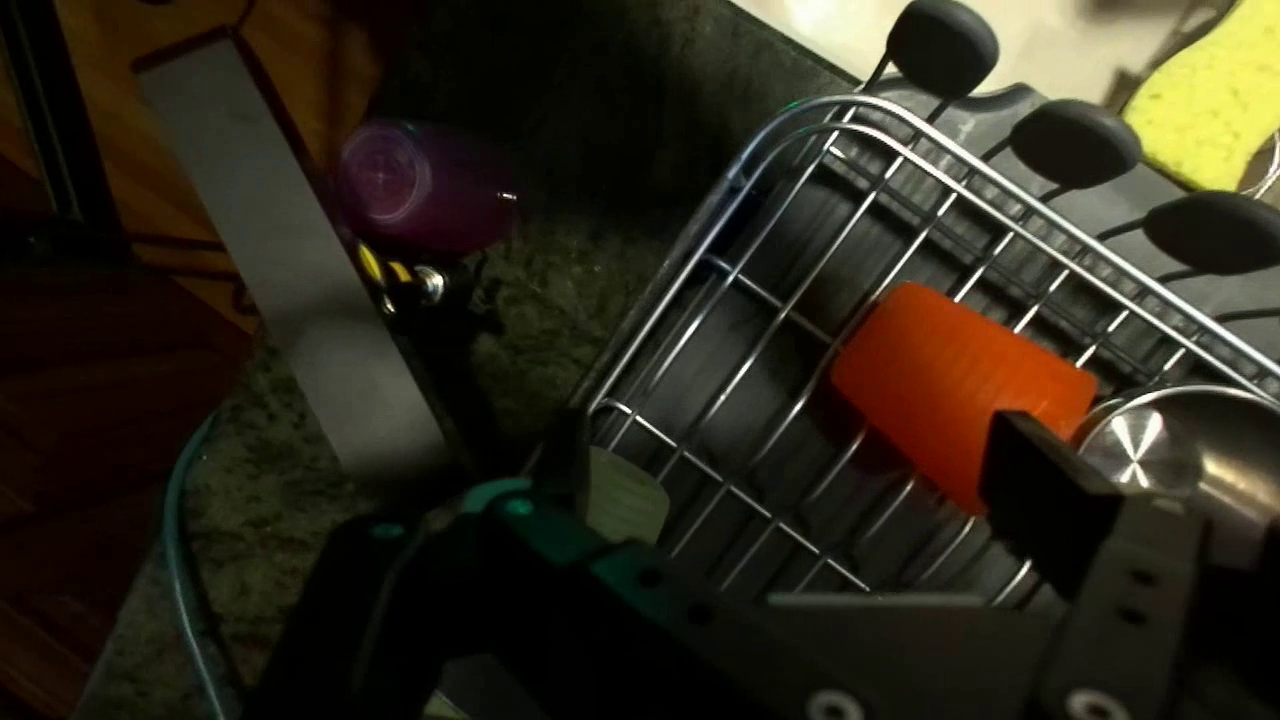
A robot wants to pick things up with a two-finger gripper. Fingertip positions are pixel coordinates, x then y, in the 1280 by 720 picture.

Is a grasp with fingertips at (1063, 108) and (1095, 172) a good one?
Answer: No

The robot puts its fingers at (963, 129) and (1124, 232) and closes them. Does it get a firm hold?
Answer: No

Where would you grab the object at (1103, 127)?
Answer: [[1052, 204], [1089, 88]]

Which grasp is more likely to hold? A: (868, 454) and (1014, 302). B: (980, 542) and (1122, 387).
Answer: A

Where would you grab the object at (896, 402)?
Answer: [[881, 462], [1019, 309]]

